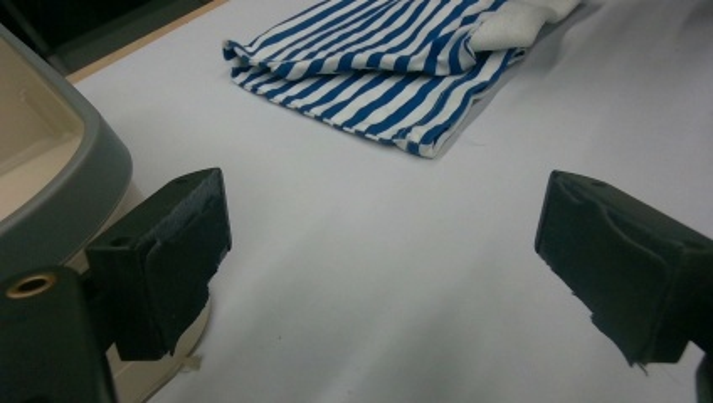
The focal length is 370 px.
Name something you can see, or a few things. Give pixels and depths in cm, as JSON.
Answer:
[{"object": "garment", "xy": [387, 69], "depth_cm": 24.6}]

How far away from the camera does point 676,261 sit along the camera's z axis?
0.188 feet

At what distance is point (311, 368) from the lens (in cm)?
13.3

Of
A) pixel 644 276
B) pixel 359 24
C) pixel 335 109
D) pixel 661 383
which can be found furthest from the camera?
pixel 359 24

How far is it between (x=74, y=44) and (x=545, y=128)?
1777 mm

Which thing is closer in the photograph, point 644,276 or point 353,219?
point 644,276

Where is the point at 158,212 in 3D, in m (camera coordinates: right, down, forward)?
(-0.039, 0.002, 0.073)

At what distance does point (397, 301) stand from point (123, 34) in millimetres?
1816

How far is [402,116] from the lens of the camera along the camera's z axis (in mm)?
221

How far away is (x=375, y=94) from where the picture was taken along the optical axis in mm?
239

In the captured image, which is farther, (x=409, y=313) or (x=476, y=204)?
(x=476, y=204)

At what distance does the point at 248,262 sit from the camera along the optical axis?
17.1 centimetres

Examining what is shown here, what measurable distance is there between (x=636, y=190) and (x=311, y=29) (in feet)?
0.878

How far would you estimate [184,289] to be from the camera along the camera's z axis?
7.2 cm

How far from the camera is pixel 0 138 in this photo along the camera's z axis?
25.9cm

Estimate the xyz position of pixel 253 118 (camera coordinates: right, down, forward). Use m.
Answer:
(-0.072, -0.058, 0.253)

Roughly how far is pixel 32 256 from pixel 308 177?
0.428 ft

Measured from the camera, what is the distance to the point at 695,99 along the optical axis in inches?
7.32
